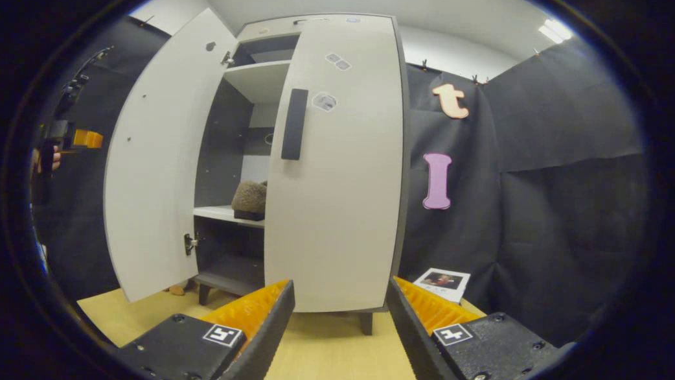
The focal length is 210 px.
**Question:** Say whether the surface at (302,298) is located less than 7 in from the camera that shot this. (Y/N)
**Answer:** N

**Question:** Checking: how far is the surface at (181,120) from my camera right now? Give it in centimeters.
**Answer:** 33.8 cm

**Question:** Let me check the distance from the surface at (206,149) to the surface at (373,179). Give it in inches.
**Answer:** 17.1 in

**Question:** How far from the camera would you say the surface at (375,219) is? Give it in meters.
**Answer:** 0.389 m

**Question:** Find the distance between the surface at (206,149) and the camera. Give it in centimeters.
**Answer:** 46.5 cm

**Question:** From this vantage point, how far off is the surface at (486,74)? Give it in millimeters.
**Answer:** 911 mm

